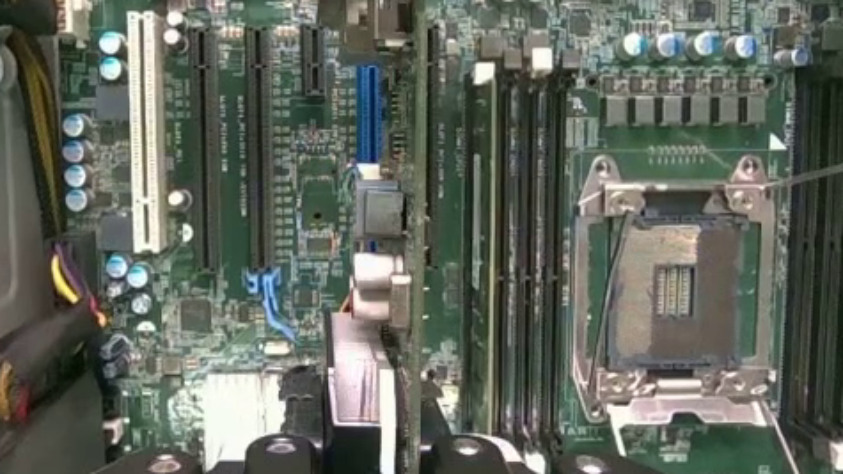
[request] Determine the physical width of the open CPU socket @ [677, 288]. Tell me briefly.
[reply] 7.6 centimetres wide.
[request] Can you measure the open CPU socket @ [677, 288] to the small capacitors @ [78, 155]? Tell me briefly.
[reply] Close to 22.9 centimetres.
